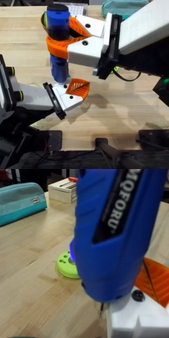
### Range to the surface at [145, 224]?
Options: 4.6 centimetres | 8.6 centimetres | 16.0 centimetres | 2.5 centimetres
8.6 centimetres

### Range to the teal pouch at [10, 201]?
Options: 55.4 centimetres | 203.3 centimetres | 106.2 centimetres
55.4 centimetres

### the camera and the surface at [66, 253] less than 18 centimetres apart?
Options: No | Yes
No

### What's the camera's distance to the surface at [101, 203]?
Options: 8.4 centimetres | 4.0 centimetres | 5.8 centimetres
8.4 centimetres

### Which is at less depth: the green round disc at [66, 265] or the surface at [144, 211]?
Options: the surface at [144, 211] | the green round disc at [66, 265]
the surface at [144, 211]

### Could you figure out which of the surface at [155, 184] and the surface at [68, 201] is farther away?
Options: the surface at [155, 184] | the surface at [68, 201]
the surface at [68, 201]

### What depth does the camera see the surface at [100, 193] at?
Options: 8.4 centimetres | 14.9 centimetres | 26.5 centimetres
8.4 centimetres

